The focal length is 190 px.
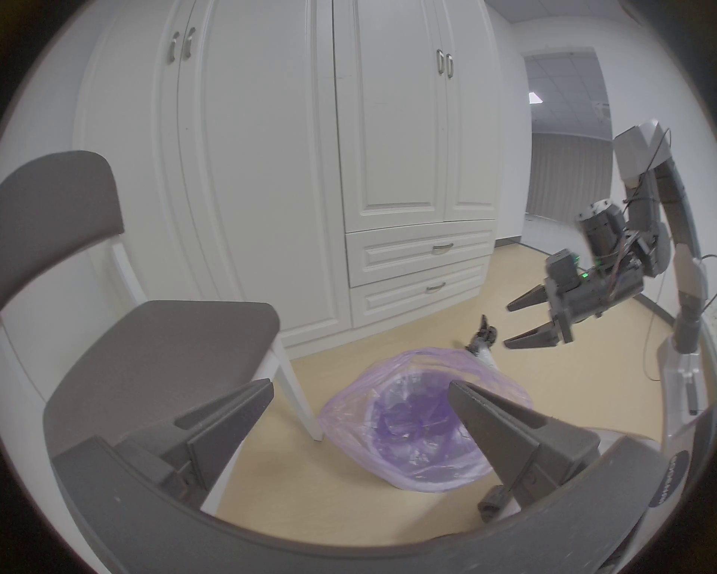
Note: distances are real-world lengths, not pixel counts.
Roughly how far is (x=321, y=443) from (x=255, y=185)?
69.8cm

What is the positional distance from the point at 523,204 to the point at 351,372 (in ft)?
8.544

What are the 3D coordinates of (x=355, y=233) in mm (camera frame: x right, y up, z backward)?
(-7, 163, -568)

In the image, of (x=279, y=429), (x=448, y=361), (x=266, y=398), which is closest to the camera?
(x=266, y=398)

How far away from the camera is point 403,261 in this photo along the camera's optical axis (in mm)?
683

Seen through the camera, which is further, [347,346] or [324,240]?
[347,346]

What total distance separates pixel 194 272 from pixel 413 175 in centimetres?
71.3

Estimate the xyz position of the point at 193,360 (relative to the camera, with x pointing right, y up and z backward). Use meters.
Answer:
(-0.178, -0.078, -0.162)

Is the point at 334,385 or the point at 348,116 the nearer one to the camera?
the point at 348,116

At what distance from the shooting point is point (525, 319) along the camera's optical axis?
0.803 m

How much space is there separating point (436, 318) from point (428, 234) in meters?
0.423

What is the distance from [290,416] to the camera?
0.508 m

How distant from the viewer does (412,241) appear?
66.0 centimetres

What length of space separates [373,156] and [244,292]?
21.25 inches

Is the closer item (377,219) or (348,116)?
(348,116)

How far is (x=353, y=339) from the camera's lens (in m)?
0.779

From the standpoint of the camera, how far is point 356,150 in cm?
45.9

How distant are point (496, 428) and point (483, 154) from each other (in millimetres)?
944

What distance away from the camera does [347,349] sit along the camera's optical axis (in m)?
0.751

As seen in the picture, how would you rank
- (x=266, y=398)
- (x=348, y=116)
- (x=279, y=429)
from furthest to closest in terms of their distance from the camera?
1. (x=279, y=429)
2. (x=348, y=116)
3. (x=266, y=398)

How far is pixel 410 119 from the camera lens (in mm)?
463

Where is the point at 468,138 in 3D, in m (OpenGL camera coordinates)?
(0.420, 0.567, -0.556)

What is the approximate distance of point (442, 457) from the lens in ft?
0.736
